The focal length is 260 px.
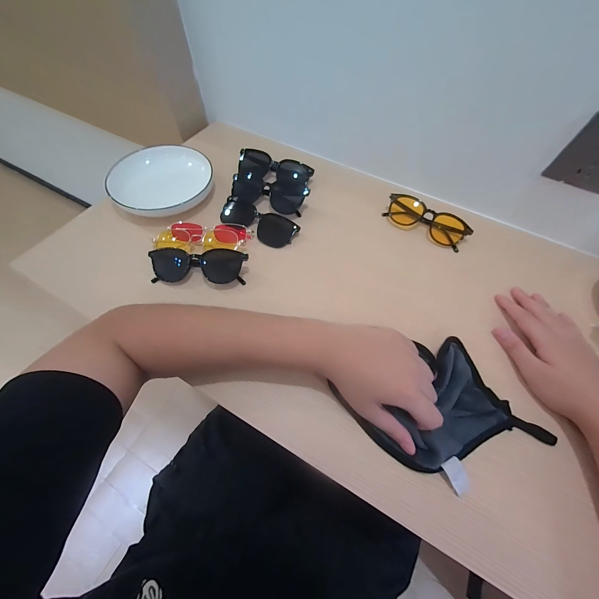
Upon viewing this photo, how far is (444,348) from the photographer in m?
0.320

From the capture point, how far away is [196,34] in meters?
0.479

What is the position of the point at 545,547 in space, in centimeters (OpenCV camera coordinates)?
(24.0, 24.2, 24.9)

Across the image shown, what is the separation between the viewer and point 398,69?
525 mm

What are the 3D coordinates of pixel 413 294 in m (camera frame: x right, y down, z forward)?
(0.184, -0.007, 0.415)

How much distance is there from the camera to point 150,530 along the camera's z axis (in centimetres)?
40.2

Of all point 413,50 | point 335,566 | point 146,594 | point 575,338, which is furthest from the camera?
point 413,50

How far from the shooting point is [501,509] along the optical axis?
265mm

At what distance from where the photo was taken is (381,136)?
0.592 meters

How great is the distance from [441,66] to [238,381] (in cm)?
68.9

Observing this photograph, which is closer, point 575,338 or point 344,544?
point 575,338

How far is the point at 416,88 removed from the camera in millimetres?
535

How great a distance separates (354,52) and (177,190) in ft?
1.451

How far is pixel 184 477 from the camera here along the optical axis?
45.1 centimetres

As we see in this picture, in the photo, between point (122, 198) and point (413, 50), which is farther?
point (413, 50)

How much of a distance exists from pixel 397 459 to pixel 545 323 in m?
0.259

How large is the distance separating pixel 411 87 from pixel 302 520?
0.843 meters

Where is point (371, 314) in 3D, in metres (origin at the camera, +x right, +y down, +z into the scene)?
(0.107, 0.023, 0.382)

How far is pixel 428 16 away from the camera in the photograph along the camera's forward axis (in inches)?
18.69

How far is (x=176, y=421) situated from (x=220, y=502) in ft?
2.700

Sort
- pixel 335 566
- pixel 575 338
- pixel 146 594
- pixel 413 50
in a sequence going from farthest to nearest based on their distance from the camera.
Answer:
1. pixel 413 50
2. pixel 335 566
3. pixel 575 338
4. pixel 146 594

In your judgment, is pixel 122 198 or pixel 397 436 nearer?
pixel 397 436

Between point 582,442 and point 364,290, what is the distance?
0.299m
